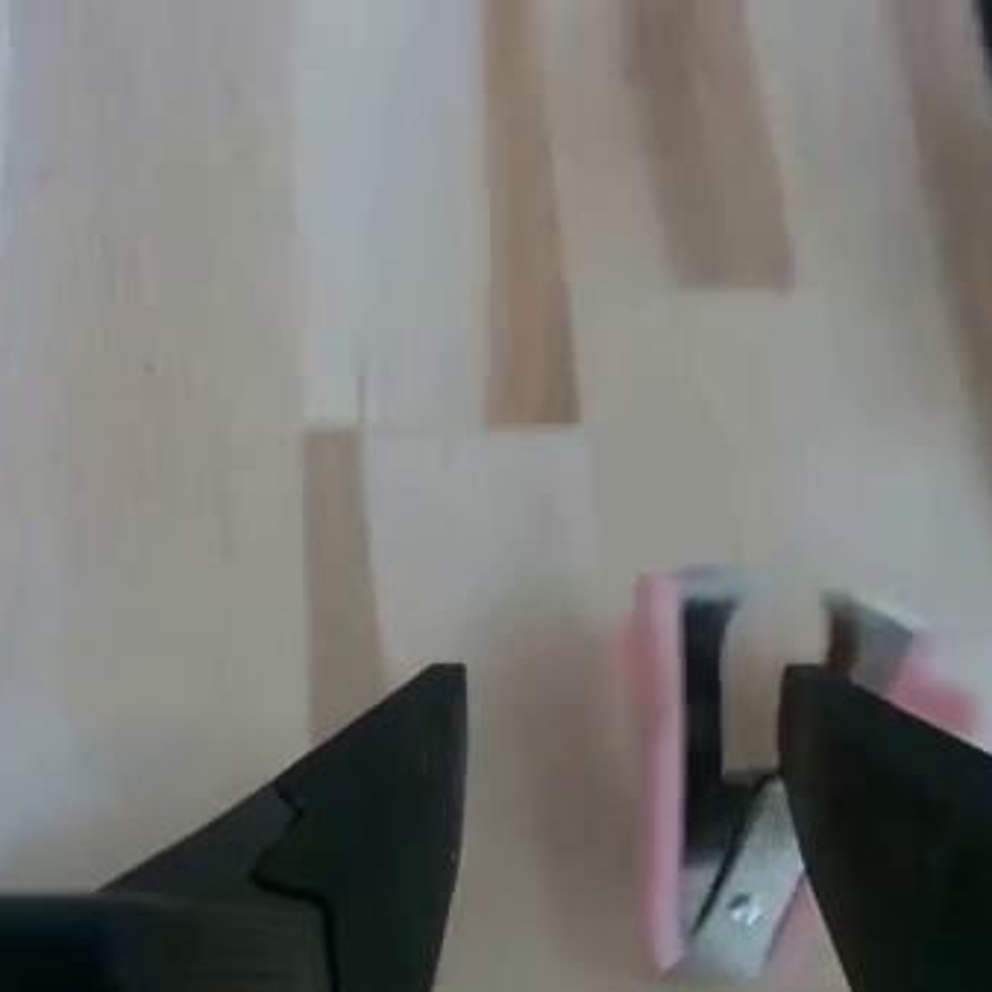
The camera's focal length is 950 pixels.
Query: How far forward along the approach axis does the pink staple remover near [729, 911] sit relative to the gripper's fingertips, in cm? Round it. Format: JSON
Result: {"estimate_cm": 1}
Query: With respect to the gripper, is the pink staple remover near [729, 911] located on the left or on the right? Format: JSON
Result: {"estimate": "right"}
